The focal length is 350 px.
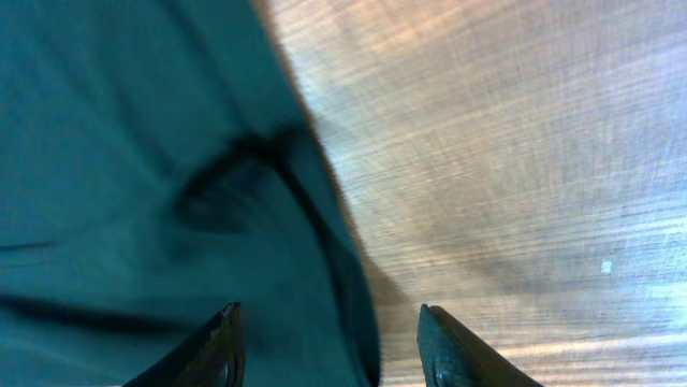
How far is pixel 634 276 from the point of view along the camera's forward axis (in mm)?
111

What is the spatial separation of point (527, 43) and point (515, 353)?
0.11m

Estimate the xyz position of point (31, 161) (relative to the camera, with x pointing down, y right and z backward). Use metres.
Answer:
(-0.018, -0.186, -0.207)

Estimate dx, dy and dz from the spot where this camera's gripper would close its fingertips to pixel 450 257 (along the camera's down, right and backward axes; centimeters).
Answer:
(-1.0, 4.2, -3.7)

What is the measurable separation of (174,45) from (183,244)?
0.10 metres

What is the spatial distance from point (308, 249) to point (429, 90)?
0.08 m

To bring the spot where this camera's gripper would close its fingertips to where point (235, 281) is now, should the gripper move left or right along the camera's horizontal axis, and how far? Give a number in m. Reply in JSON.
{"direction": "left", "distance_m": 0.053}

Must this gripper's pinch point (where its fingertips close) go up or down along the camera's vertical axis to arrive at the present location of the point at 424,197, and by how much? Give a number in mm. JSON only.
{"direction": "up", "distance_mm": 33}

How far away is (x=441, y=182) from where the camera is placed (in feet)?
0.41

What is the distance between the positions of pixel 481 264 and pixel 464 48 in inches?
2.99

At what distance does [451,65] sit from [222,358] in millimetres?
108

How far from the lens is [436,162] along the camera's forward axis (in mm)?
125

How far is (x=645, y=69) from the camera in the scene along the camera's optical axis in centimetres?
9.9

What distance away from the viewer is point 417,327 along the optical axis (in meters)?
0.14

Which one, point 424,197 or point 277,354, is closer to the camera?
point 424,197

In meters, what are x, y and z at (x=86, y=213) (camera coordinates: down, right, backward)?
(0.012, -0.149, -0.202)

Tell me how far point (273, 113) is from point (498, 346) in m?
0.13

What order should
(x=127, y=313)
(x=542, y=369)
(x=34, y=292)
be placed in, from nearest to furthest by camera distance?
(x=542, y=369)
(x=127, y=313)
(x=34, y=292)

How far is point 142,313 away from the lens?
0.21 m

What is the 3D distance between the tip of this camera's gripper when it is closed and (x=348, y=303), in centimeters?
5.9

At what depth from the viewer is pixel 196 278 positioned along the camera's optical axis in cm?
18.5

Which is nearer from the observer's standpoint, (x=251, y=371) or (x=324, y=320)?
(x=324, y=320)

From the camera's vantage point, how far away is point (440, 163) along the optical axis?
125mm

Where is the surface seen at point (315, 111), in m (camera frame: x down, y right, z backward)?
(-0.032, -0.010, -0.137)

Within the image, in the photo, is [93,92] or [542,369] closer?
[542,369]

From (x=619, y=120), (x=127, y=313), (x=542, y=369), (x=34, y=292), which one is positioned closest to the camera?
(x=619, y=120)

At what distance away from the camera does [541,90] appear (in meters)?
0.11
